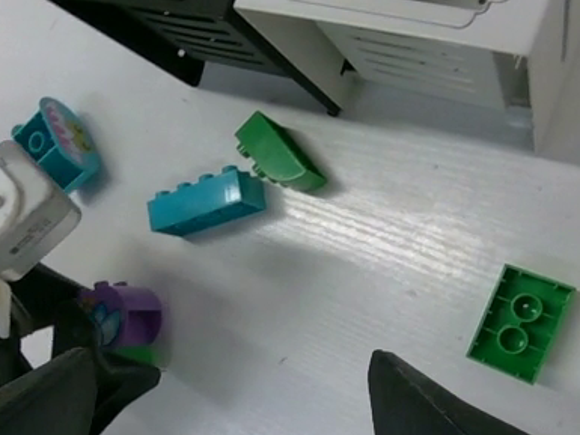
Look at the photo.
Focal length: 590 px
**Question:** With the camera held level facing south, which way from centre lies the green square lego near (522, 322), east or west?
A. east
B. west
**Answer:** B

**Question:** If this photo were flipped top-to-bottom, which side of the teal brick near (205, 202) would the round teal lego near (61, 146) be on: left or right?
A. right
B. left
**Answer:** B

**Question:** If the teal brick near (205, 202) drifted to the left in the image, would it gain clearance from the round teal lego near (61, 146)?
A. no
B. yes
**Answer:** A

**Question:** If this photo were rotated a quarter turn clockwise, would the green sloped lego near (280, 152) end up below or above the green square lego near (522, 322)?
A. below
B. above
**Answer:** B

